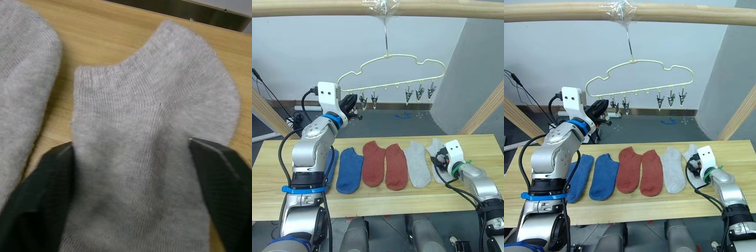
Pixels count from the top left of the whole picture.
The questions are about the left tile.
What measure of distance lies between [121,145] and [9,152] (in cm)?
5.0

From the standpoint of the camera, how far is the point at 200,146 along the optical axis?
89 millimetres

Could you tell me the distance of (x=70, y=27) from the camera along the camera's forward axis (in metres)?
0.133

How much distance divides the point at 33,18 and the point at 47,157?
8.9 centimetres

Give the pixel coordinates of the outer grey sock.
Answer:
[152,136]

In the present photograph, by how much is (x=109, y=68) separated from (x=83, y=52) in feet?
0.096

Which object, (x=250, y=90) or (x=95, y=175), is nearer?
(x=95, y=175)

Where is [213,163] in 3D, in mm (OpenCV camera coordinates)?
(34, 15, 81)

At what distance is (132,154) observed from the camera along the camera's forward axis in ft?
0.307

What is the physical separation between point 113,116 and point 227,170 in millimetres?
53

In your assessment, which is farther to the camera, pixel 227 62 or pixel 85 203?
pixel 227 62

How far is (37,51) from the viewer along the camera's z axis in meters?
0.105

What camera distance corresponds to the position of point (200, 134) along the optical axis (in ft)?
0.347

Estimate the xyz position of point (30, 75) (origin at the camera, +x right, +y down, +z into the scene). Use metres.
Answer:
(-0.047, -0.025, 0.099)

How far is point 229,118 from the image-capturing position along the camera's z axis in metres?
0.108

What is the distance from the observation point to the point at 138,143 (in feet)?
0.312

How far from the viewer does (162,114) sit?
0.346 ft

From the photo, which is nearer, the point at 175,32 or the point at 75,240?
the point at 75,240
